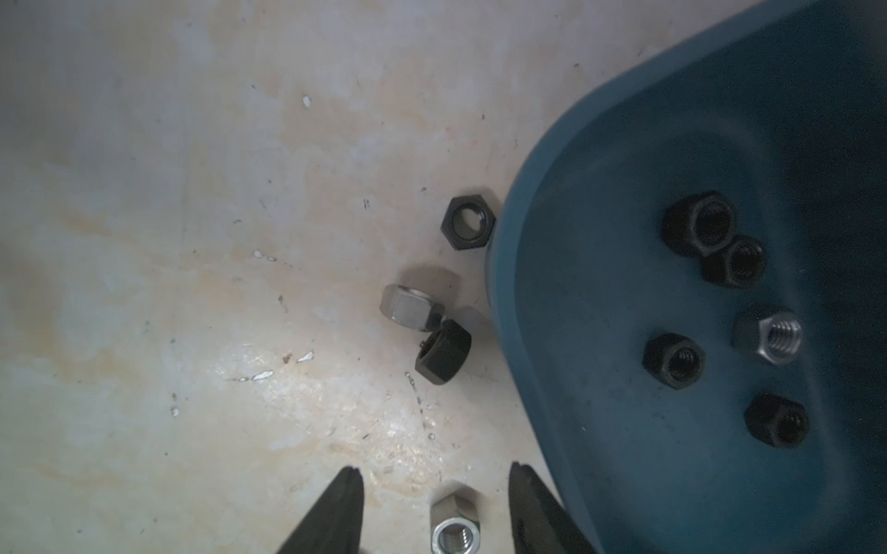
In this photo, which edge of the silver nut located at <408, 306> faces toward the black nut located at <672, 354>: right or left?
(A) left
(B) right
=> B
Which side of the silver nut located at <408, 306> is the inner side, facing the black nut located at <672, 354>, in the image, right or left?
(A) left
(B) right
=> B
